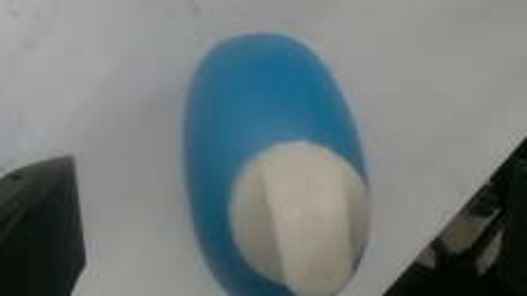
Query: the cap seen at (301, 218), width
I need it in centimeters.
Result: Approx. 3.2 cm
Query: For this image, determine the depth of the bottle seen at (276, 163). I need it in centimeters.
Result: Approx. 11.4 cm
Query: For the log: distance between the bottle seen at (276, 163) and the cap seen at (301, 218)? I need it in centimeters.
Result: Approx. 1.5 cm
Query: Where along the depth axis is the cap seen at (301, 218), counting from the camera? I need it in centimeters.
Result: Approx. 10.7 cm
